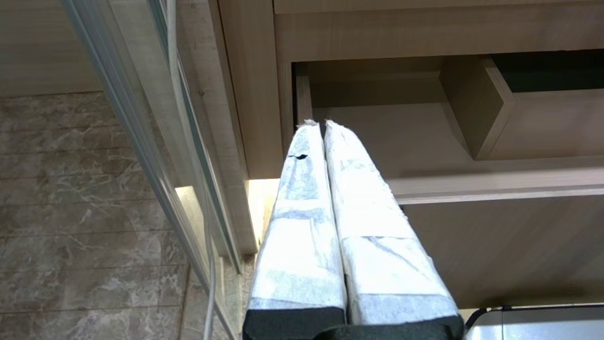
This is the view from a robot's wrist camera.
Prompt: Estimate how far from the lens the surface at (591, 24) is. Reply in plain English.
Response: 19.2 inches.

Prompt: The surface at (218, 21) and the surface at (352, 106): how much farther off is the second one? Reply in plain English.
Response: Roughly 10.7 inches farther from the camera.

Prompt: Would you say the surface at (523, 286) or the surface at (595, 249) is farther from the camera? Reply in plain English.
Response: The surface at (523, 286) is the farther one.

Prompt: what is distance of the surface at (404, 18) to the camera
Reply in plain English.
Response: Looks like 18.2 inches.

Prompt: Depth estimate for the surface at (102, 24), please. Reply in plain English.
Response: I'd estimate 8.2 inches.

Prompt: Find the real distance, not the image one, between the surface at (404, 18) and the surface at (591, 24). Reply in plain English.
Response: roughly 9.3 inches

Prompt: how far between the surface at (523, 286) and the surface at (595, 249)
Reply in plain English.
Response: That's roughly 3.9 inches.

